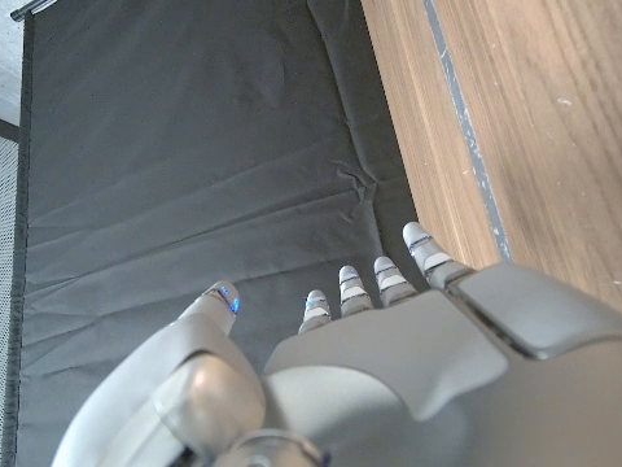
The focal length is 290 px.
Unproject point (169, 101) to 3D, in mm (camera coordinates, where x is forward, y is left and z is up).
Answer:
(641, 312, 265)

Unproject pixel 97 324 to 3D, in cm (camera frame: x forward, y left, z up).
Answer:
(56.3, 41.9, -16.5)

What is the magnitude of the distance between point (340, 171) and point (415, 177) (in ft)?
0.45

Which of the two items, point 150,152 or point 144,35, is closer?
point 150,152

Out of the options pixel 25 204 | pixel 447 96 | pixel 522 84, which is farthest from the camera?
pixel 25 204

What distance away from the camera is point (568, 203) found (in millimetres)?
154

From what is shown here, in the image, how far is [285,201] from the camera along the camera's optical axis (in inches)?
21.23

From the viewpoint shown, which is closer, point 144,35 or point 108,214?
point 108,214

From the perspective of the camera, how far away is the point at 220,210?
0.56 m

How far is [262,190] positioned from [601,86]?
0.48 metres

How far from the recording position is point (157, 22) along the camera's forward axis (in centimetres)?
69.8

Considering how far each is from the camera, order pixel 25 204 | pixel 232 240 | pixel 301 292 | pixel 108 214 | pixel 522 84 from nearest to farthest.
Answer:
pixel 522 84, pixel 301 292, pixel 232 240, pixel 108 214, pixel 25 204

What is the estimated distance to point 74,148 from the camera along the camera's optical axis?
675 mm

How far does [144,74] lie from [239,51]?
0.23 meters

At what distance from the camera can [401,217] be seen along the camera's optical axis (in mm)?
497

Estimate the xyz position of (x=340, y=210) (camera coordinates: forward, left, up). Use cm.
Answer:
(51.7, -5.2, 3.7)

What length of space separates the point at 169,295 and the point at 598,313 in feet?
1.96

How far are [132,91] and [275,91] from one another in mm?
349

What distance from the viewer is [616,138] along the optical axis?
0.12 meters

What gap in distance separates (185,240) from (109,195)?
219 millimetres

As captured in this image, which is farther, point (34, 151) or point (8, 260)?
point (8, 260)

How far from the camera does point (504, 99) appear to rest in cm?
18.9

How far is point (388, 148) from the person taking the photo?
1.715 ft
